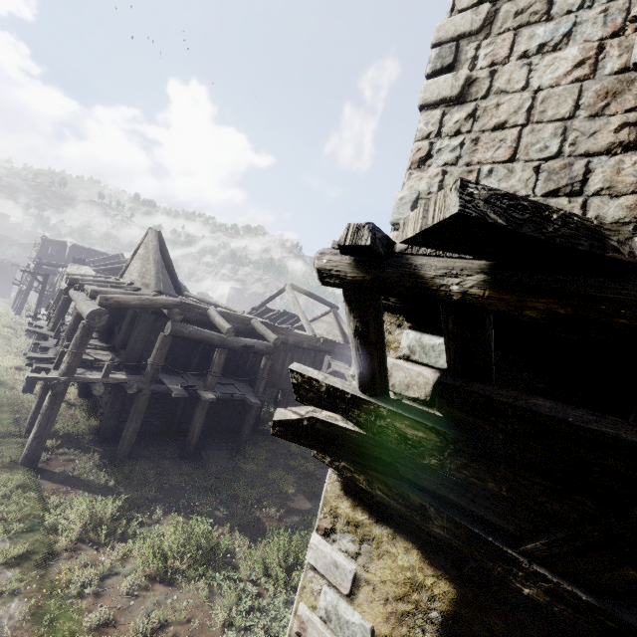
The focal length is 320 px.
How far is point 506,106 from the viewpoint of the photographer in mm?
3689

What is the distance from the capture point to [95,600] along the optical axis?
19.5ft

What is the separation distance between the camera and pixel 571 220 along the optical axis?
1.23 metres

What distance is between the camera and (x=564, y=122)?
333cm

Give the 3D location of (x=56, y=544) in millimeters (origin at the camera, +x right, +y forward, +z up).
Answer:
(-5783, 7023, -4993)

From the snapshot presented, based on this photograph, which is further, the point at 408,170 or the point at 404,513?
the point at 408,170

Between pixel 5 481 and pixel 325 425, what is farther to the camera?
pixel 5 481

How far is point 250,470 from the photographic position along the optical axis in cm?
1271

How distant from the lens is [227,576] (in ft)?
24.0

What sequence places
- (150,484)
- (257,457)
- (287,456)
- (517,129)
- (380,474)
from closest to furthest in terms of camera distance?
(380,474), (517,129), (150,484), (257,457), (287,456)

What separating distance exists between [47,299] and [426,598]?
136 feet

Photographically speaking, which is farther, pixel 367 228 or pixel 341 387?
pixel 341 387

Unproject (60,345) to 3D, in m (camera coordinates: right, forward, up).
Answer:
(-9.29, 11.45, -0.98)

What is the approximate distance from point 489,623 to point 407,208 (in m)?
4.49

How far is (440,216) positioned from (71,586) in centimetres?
885

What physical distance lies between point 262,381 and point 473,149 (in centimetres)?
1223

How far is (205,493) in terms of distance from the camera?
34.4 ft

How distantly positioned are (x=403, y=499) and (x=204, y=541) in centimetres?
649

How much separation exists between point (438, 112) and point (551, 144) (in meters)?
1.47

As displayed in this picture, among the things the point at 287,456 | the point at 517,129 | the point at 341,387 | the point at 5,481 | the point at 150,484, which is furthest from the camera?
the point at 287,456

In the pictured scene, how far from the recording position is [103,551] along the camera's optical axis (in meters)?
7.27

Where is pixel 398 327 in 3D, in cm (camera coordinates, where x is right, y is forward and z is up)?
(100, 399, -12)

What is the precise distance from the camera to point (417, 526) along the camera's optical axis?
133 inches
